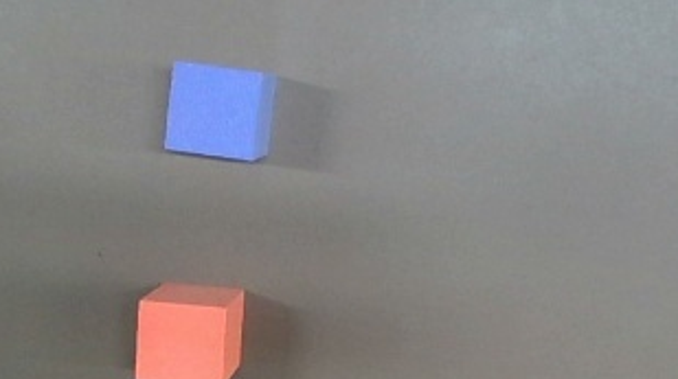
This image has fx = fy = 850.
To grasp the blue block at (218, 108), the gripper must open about 7 centimetres.
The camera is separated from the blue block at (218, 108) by 57 centimetres.
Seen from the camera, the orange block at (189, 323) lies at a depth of 59 centimetres.
